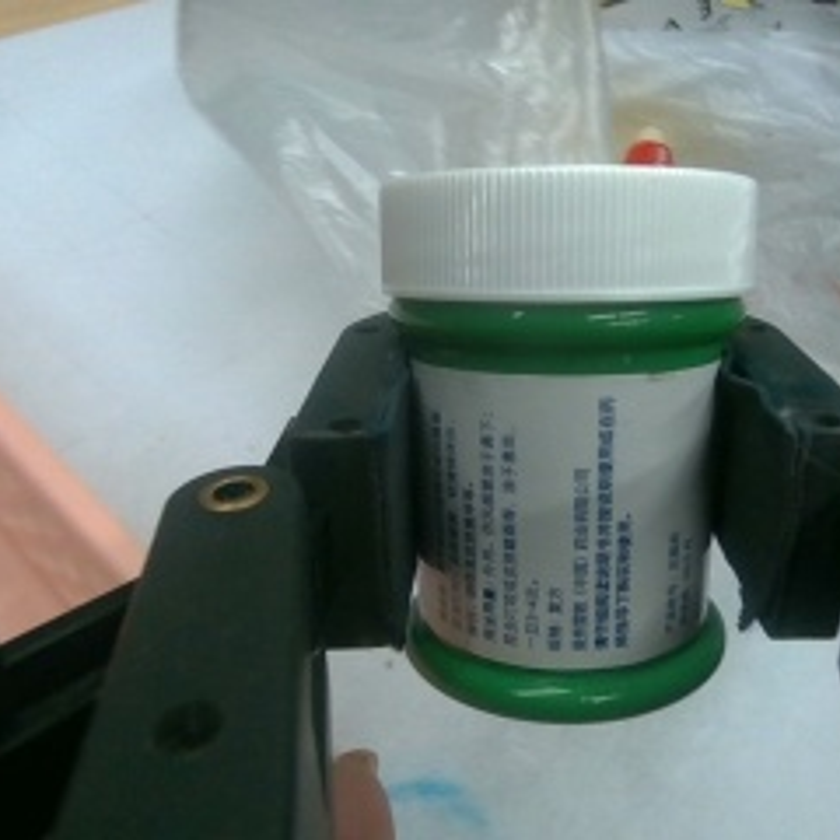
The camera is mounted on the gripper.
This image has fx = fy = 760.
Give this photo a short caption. Gripper holding a green, white-lidded jar
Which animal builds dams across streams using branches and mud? The beaver
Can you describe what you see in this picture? I see a green jar with a white lid and a printed label held between the dark jaws of my gripper, with clear plastic and a white surface behind it.
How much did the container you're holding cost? I can't tell its price from the photo.
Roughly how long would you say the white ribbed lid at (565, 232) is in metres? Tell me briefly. Probably 0.04 m.
